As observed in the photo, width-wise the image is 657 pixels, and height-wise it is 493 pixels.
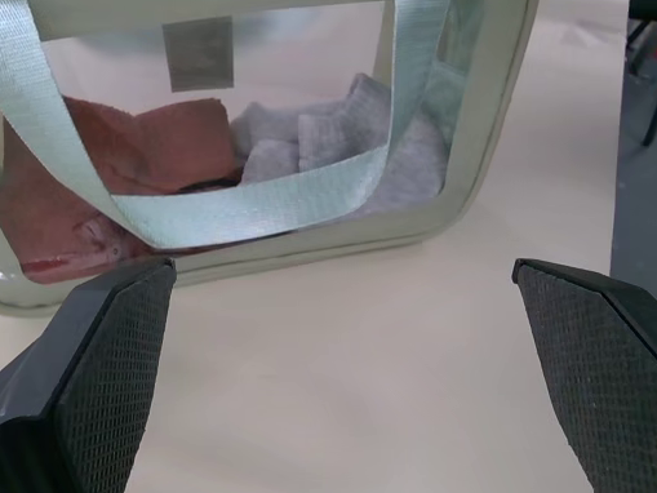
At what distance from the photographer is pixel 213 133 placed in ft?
0.83

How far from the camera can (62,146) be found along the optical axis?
0.16 meters

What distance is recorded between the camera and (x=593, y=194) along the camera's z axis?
1.055 ft

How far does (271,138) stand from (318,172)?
0.04 metres

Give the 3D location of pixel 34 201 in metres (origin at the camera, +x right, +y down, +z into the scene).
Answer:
(-0.126, -0.019, 0.210)

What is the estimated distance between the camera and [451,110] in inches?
9.30

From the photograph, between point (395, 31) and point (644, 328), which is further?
point (395, 31)

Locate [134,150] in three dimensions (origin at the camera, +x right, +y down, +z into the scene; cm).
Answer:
(-8.9, -4.4, 22.7)

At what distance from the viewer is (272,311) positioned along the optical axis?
0.24m

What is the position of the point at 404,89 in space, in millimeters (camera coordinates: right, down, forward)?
(29, -59, 193)

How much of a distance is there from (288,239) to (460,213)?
0.10 m

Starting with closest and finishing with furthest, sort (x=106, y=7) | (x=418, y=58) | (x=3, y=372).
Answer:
(x=3, y=372), (x=106, y=7), (x=418, y=58)

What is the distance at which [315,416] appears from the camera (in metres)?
0.21

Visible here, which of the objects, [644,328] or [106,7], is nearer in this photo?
[644,328]

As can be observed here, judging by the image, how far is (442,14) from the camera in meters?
0.18

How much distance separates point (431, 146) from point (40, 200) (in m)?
0.18

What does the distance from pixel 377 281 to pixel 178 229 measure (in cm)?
10.6

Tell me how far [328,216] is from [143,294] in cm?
14.6

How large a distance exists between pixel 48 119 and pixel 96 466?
12.9cm

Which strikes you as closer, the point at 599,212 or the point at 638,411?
the point at 638,411

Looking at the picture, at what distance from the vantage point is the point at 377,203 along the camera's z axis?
0.25m

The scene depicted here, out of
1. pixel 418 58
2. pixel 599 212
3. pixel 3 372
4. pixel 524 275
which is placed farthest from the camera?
pixel 599 212

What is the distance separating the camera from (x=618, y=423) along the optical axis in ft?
0.24
